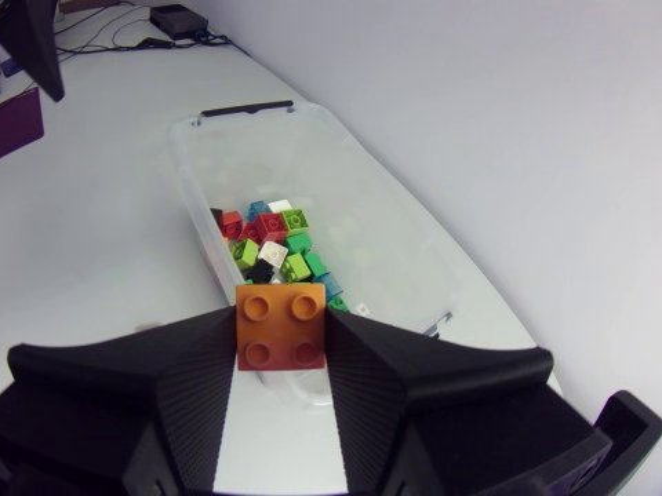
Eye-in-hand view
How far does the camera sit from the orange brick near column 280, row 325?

4.1 inches

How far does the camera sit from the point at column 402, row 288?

12.7 inches

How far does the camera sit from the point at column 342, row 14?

19.7 inches

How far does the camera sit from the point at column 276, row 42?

25.5 inches

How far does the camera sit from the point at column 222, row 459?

10.5 inches

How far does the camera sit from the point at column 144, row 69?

22.2 inches

